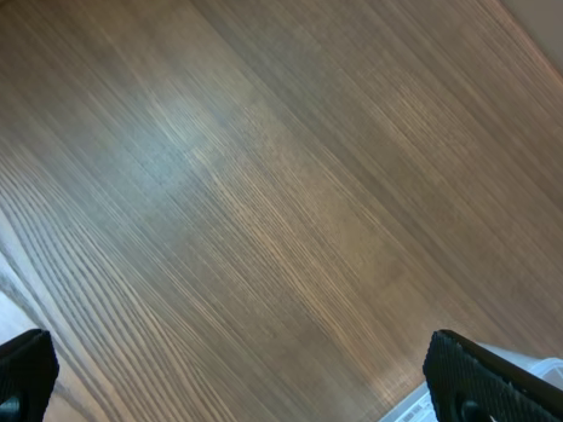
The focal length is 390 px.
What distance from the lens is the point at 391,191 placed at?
0.421 m

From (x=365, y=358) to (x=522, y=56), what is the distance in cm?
37.4

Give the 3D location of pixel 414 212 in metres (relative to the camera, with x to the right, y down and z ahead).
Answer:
(0.137, 0.001, 0.423)

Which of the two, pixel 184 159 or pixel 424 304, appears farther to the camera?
pixel 424 304

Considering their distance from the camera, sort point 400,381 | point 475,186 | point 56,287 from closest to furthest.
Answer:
point 56,287 < point 400,381 < point 475,186

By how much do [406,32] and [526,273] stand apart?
289 mm

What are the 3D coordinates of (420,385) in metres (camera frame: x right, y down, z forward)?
(0.139, 0.176, 0.408)

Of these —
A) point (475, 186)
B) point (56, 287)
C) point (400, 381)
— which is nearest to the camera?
point (56, 287)

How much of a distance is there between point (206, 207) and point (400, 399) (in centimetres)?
27.3

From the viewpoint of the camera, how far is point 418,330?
1.354ft

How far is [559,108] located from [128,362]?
53.0 cm

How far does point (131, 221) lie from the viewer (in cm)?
37.4

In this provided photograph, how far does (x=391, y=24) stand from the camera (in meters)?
0.438

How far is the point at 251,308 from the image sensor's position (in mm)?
386

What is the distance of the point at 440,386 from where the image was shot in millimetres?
93

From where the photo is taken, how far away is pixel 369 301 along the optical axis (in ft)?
1.335

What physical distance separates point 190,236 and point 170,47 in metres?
0.196

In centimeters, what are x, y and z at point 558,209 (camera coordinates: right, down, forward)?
(29.8, -0.1, 45.0)

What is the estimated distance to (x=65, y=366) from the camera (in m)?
0.353

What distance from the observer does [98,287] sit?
36.4 centimetres

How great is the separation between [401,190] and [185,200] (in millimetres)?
223

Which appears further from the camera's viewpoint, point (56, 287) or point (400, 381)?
point (400, 381)

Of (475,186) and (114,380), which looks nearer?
(114,380)
